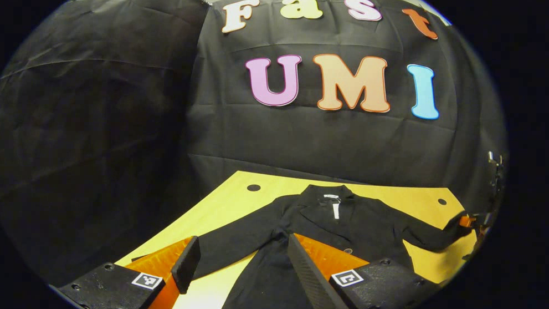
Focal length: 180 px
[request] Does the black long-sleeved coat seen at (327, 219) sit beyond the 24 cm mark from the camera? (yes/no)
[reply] yes
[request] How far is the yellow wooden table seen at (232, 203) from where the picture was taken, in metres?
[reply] about 0.523 m
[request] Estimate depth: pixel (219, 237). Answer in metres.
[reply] about 0.368 m
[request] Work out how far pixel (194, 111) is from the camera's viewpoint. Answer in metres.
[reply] about 0.922 m
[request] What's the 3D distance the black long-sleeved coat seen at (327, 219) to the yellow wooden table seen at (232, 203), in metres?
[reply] about 0.293 m
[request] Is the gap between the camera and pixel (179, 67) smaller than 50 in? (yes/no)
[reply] yes
